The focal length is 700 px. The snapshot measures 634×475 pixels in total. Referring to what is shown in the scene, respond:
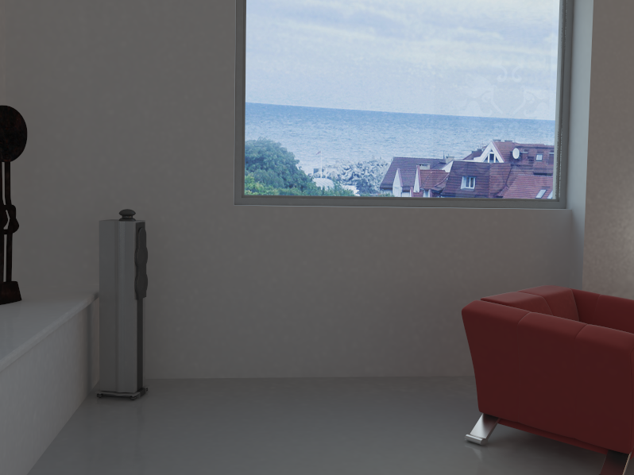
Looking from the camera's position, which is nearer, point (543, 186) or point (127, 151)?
point (127, 151)

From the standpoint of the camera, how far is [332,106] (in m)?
4.94

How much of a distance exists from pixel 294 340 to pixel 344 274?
578 mm

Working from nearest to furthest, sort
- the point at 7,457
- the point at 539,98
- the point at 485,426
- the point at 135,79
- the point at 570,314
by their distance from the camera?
1. the point at 7,457
2. the point at 485,426
3. the point at 570,314
4. the point at 135,79
5. the point at 539,98

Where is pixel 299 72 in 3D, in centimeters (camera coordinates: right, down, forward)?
(-12, -115, 491)

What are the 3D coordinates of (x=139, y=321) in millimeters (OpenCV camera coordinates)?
(-1115, 526, 4434)

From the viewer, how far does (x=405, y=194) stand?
199 inches

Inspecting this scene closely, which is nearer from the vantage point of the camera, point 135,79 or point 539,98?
point 135,79

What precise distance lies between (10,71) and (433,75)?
287 cm

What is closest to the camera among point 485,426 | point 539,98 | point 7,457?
point 7,457

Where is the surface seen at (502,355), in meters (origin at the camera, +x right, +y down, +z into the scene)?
(0.97, 0.62, 3.72)

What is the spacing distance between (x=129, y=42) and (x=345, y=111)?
60.5 inches

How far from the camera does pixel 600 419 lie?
3386 mm

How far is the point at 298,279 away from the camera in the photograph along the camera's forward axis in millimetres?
4900

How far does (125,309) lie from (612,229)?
3303mm

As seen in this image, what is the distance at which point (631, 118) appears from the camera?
4.81 metres

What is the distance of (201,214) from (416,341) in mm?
1754

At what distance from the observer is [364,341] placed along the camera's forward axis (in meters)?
4.98

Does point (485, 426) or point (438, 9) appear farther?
point (438, 9)

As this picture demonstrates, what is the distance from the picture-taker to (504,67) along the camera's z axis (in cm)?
503

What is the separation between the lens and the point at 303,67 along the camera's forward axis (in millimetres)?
4903

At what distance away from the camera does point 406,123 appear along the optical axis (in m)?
5.00

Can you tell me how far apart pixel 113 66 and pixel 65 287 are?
4.92ft
